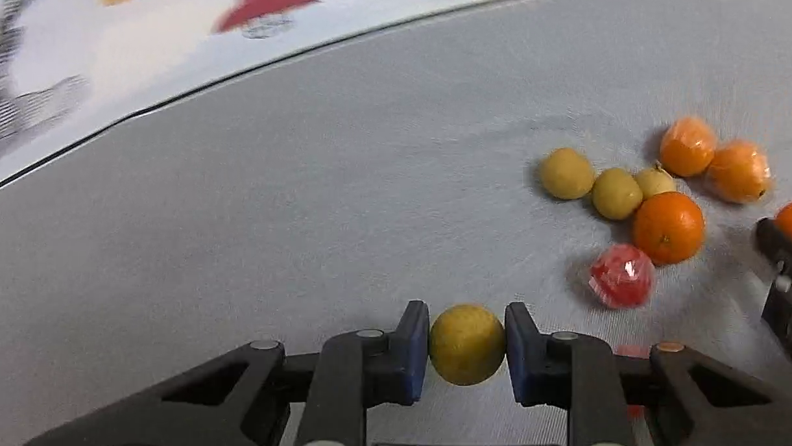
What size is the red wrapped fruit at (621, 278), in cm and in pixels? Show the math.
Real size ≈ 2.9 cm
Edge pixels: (605, 305), (639, 250)
Size in pixels = sqrt((639 - 605)^2 + (305 - 250)^2) = 65 px
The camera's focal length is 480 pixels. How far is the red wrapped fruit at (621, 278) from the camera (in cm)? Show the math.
Distance = focal length * real size / size in pixels = 480 * 2.9 / 65 = 21.4 cm
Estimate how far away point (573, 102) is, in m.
0.292
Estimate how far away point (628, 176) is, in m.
0.241
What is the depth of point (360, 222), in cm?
23.3
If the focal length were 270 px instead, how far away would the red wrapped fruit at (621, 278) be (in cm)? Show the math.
Distance = focal length * real size / size in pixels = 270 * 2.9 / 65 = 12.0 cm
